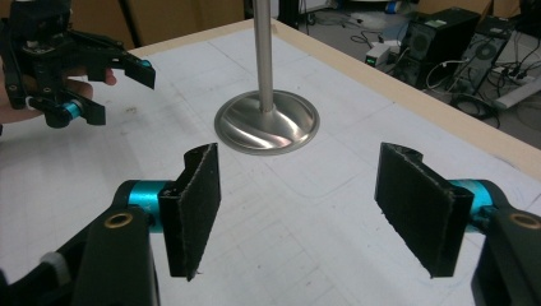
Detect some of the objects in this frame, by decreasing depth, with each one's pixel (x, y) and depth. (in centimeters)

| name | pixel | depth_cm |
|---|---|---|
| black computer tower | [430, 41] | 142.1 |
| black computer tower | [491, 36] | 136.5 |
| silver metal stand | [268, 120] | 37.9 |

